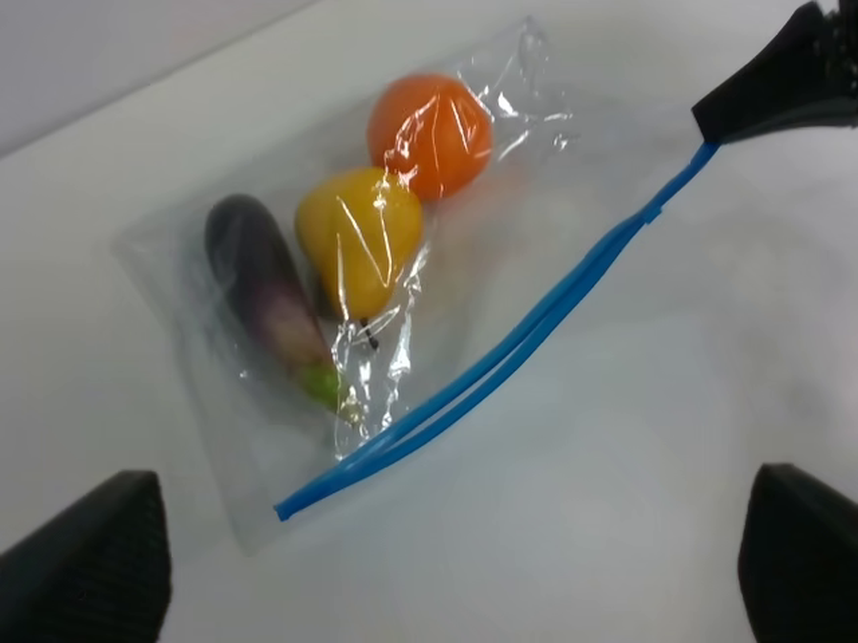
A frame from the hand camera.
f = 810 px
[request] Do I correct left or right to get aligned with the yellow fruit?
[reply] Left, I think.
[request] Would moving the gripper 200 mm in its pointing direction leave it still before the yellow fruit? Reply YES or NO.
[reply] YES
